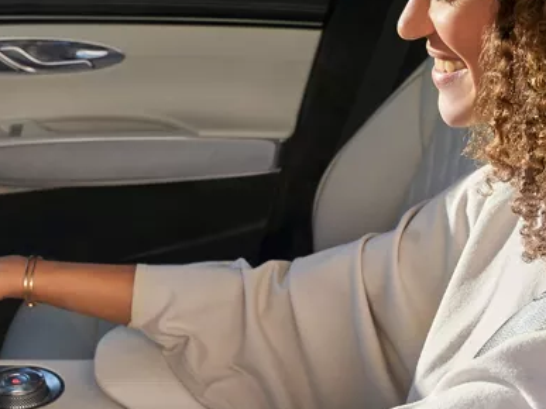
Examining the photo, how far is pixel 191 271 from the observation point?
165cm

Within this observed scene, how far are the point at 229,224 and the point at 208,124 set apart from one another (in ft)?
0.66

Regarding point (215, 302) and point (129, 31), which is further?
point (129, 31)

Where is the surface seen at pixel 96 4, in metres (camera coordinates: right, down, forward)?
(-0.33, -0.37, 2.30)

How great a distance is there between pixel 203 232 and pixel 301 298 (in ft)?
2.75

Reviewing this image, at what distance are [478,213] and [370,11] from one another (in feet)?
2.67

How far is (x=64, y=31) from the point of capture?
7.49ft

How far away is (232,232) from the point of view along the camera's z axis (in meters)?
2.46

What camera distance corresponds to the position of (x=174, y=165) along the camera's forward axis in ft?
7.88

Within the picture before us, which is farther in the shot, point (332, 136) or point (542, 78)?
point (332, 136)

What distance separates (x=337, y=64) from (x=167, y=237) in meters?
0.49

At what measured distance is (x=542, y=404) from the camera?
3.47ft

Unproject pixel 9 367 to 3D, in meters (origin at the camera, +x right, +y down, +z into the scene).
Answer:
(-0.35, 0.22, 1.63)

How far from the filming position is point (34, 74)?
2290 millimetres

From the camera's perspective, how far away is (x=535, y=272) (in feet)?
4.08

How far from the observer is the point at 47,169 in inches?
92.6

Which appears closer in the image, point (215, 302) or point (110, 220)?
point (215, 302)

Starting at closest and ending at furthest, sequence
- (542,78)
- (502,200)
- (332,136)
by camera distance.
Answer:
(542,78)
(502,200)
(332,136)

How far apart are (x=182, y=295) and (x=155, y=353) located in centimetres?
9

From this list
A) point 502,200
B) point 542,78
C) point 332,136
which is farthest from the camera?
point 332,136

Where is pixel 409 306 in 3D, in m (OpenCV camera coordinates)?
(0.17, 0.12, 1.56)

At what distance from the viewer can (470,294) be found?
54.0 inches

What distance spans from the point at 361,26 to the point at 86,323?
0.73 meters
